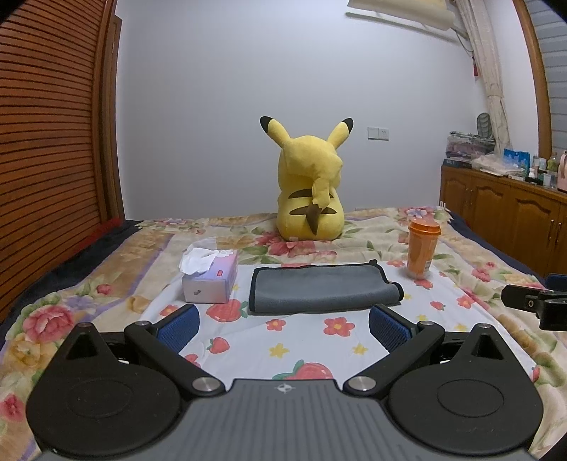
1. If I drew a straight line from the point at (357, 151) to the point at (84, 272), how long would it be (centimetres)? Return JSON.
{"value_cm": 179.3}
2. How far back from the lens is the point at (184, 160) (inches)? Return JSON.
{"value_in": 68.1}
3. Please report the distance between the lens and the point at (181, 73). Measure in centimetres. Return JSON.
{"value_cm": 148.8}
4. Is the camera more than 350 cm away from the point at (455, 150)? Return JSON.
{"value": false}
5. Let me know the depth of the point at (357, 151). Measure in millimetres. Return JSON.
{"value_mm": 1789}
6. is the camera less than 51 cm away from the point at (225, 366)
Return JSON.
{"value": true}
